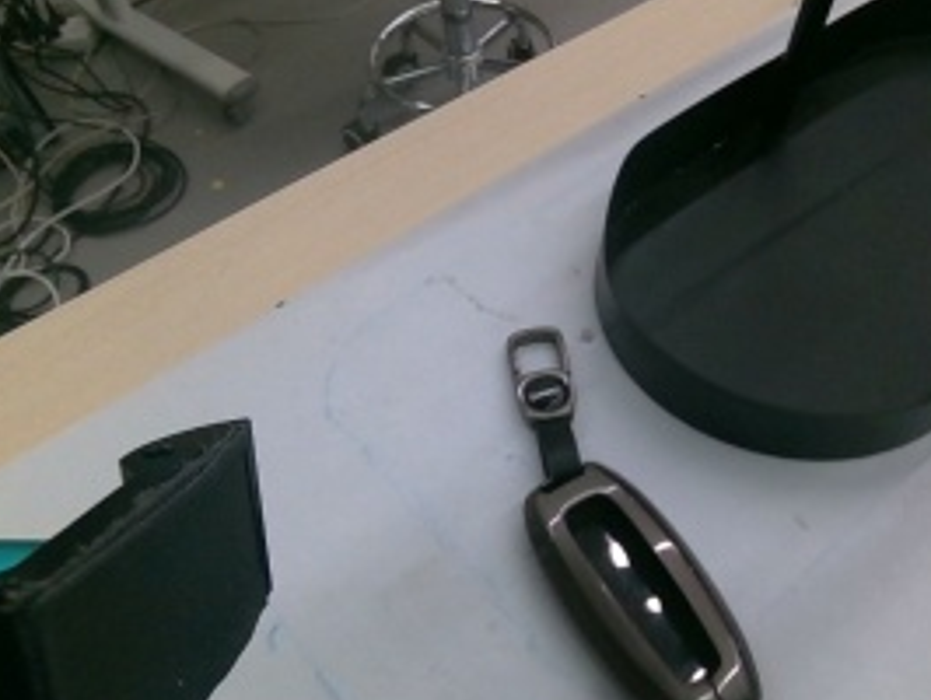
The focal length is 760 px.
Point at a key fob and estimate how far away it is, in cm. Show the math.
Pixel: (624, 568)
Endpoints: (593, 636), (698, 566)
Size in pixels = √((698 - 593)² + (636 - 566)²) = 126 px
Actual size ≈ 3.6 cm
Depth = focal length · actual size / size in pixels = 760 · 3.6 / 126 = 21.7 cm
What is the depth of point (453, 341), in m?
0.288
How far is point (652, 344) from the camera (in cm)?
24.8
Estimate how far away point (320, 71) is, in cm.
147.5
